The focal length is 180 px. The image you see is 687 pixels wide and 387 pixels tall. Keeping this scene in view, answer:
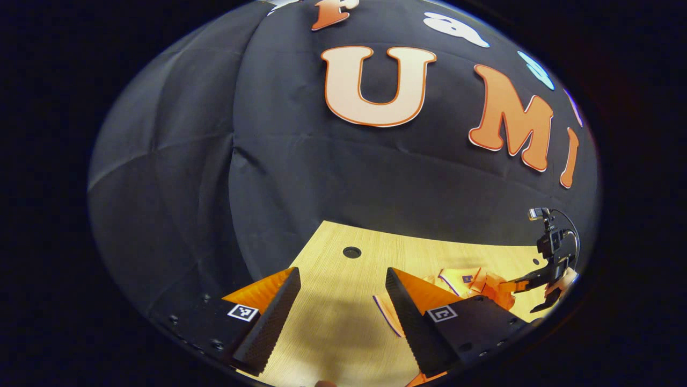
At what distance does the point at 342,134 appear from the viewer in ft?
1.594

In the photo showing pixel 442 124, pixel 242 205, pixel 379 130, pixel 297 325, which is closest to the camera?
pixel 297 325

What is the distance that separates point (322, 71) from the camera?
392mm

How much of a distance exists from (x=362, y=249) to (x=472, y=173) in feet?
1.402

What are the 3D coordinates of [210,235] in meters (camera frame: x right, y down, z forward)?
(-0.444, 0.144, 0.436)

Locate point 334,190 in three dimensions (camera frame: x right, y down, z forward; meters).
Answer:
(-0.032, -0.028, 0.578)

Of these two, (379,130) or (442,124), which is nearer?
(442,124)

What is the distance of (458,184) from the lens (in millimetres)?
436

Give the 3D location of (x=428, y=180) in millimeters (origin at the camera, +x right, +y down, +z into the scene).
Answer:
(252, -57, 467)

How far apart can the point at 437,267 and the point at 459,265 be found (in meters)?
0.093

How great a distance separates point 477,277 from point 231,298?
60.8cm

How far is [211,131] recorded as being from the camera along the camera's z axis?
36.8 cm

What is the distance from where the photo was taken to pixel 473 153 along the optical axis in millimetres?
368

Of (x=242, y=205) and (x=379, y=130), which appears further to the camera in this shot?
(x=242, y=205)

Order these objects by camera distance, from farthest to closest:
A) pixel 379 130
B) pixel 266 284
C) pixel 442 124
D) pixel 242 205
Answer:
pixel 242 205
pixel 379 130
pixel 442 124
pixel 266 284

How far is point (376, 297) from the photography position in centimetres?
32.9

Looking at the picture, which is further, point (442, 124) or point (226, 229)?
point (226, 229)

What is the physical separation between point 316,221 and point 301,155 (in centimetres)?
27.8

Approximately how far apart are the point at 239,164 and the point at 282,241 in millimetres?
357

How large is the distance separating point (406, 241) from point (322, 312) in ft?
1.265

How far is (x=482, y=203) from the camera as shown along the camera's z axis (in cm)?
42.5

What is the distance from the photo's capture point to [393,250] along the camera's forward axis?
507 millimetres

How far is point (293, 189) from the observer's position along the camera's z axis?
1.845 feet
